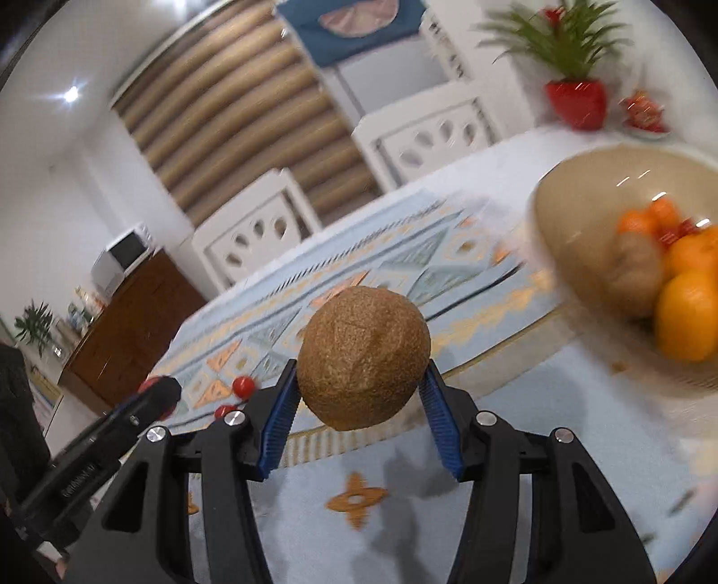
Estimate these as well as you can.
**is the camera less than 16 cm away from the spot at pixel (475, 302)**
No

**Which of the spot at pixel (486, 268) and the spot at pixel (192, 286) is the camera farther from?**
It would be the spot at pixel (192, 286).

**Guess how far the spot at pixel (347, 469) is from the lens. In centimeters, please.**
About 16.4 cm.

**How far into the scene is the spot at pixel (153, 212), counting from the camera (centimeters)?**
That's 156.7 cm.

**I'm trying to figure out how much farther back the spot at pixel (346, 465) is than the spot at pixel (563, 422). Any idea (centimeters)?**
Approximately 5.5 cm.

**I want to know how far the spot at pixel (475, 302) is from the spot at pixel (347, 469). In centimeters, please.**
Roughly 16.2 cm in a straight line.

